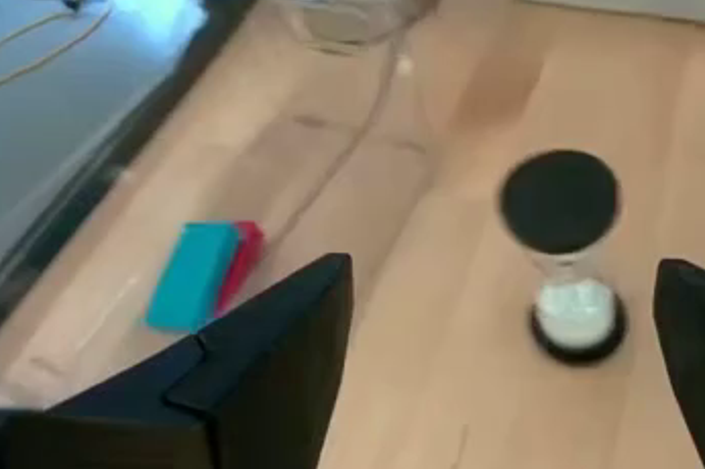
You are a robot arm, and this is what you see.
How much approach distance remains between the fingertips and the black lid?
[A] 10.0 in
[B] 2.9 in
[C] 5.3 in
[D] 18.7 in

C

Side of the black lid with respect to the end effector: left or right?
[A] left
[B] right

B

